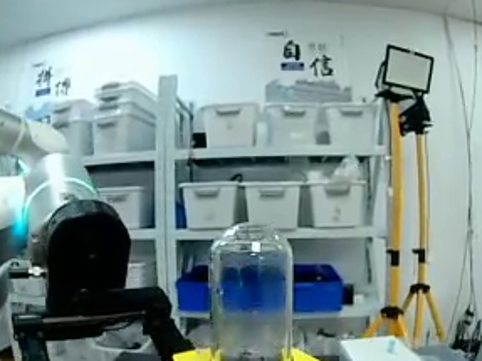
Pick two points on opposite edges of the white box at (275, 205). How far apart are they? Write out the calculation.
Actual size ≈ 24.4 cm
Edges: (247, 205), (298, 205)
Size in pixels = 298 − 247 = 51 px
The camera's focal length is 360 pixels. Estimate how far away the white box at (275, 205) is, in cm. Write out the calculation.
Depth = focal length × actual size / size in pixels = 360 × 24.4 / 51 = 172.2 cm
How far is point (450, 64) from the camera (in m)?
2.237
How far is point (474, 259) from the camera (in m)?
2.252
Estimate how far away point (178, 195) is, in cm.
190.4
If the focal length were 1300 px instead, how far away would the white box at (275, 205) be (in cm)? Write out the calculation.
Depth = focal length × actual size / size in pixels = 1300 × 24.4 / 51 = 622.0 cm
